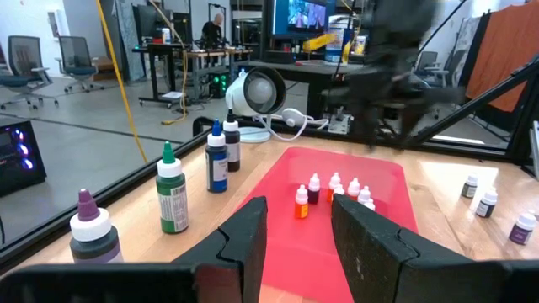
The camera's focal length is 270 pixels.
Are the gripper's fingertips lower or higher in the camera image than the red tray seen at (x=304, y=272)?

higher

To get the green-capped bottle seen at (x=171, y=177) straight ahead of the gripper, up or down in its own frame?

down

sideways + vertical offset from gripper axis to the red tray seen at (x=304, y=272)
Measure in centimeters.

2.1 centimeters right and 14.1 centimeters down

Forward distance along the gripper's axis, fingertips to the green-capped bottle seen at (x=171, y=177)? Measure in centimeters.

19.4 centimeters

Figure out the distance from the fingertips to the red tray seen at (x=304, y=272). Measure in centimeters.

18.1 centimeters

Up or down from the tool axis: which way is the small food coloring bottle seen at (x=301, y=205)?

down

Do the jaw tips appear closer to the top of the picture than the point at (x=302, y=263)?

yes

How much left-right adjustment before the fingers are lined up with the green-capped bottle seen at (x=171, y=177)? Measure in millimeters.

129 millimeters left

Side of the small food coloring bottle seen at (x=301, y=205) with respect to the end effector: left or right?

right

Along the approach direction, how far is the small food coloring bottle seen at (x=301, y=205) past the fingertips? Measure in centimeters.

23.6 centimeters

